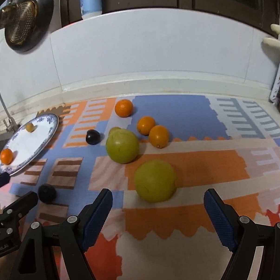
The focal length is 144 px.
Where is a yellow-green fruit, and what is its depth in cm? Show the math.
Pixel: (155, 180)
Endpoints: (133, 180), (175, 180)
Size in the image = 175 - 133 = 42 px
True size ≈ 4.4 cm
Distance = focal length × true size / size in the image = 144 × 4.4 / 42 = 15.1 cm
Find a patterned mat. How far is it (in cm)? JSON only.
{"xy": [197, 166], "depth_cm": 20.2}
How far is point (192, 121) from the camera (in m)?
0.281
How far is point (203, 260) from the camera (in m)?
0.113
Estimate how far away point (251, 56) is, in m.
0.300
